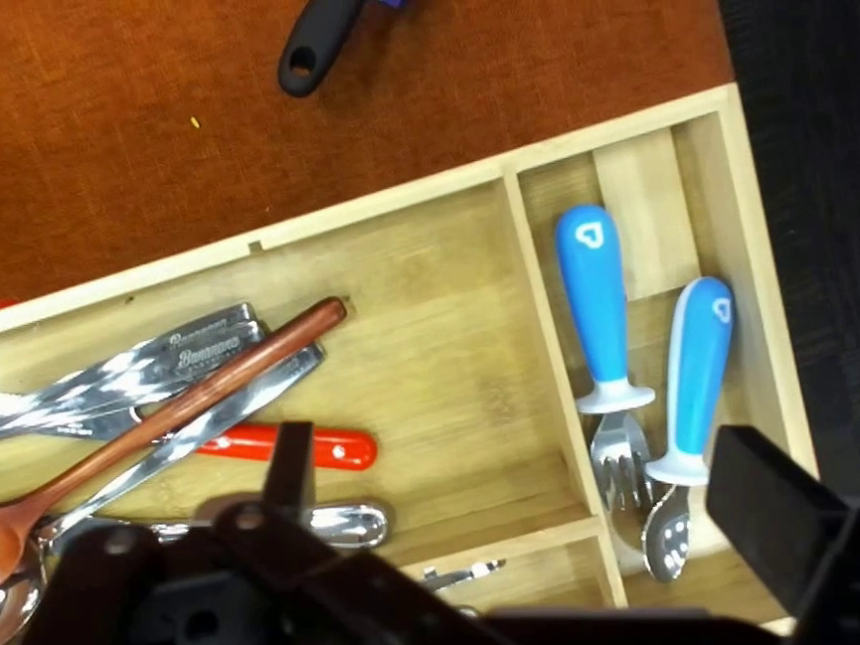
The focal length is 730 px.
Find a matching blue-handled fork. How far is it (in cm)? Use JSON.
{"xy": [595, 289], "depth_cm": 29.8}
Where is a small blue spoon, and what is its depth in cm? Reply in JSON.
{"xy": [699, 389], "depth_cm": 30.5}
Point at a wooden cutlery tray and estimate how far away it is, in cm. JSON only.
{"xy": [381, 205], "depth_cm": 28.1}
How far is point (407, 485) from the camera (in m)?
0.35
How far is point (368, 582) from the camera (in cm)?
9.3
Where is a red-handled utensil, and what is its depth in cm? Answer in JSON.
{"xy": [341, 450], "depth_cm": 33.3}
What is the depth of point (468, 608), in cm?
33.2
